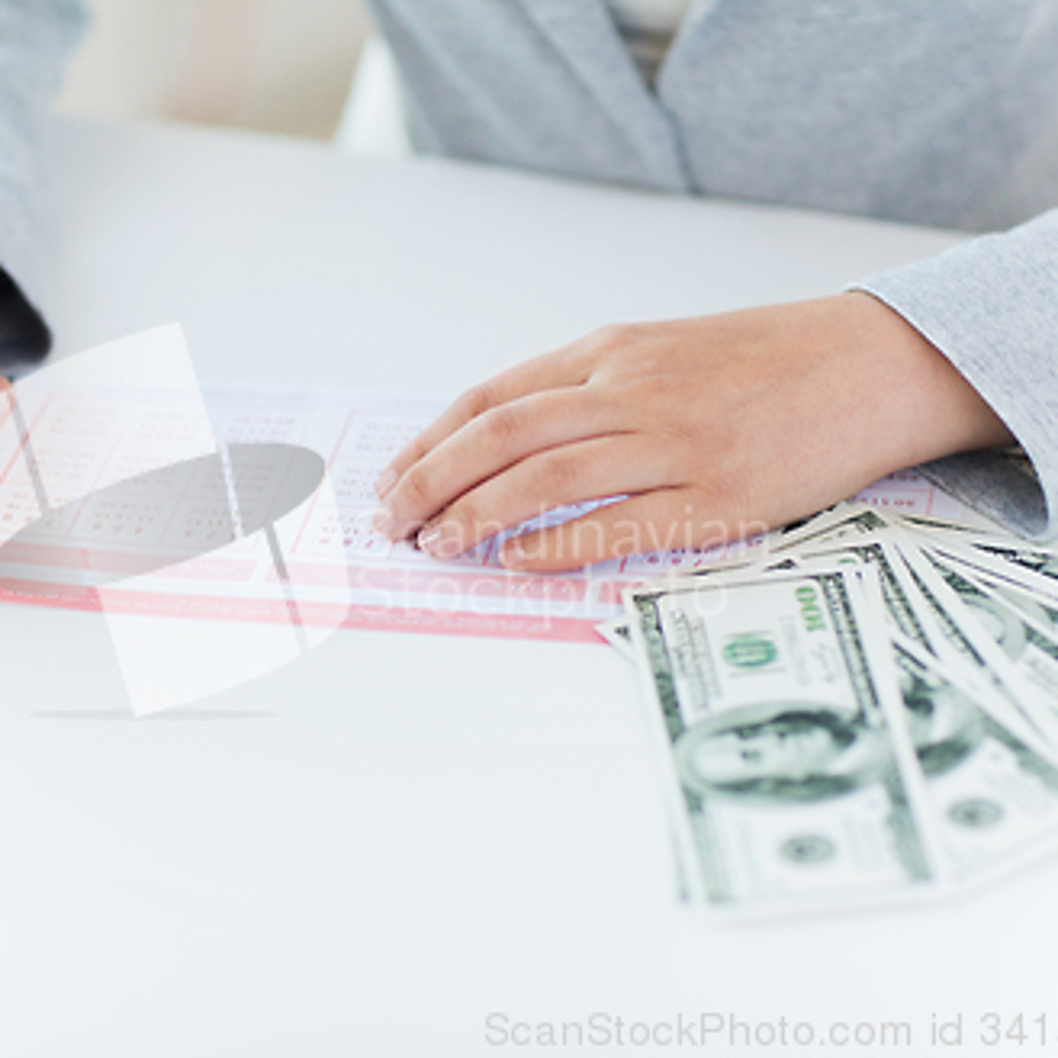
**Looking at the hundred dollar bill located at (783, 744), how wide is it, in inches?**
2.7 inches

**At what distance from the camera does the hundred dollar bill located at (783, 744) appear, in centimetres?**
49.0 centimetres

